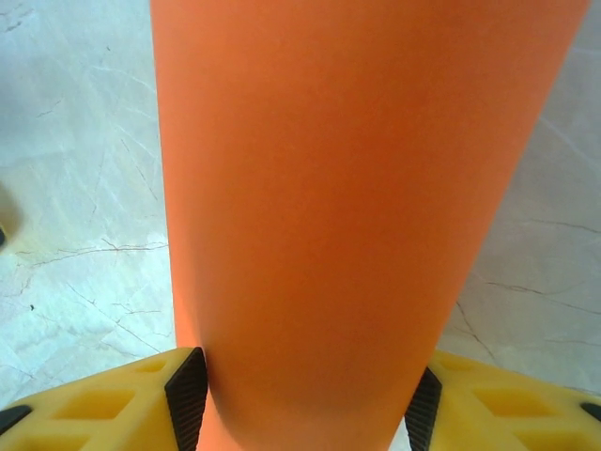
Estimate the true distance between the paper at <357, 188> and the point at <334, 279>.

It comes to 1.8 centimeters.

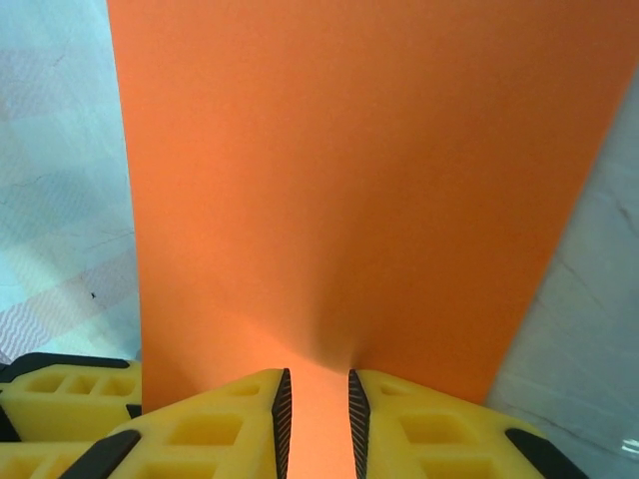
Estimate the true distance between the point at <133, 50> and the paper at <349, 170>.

It comes to 5.9 centimeters.

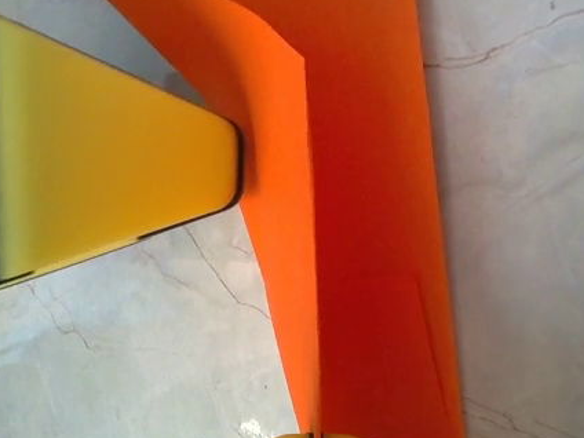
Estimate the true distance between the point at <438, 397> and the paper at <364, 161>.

It comes to 4.1 centimeters.

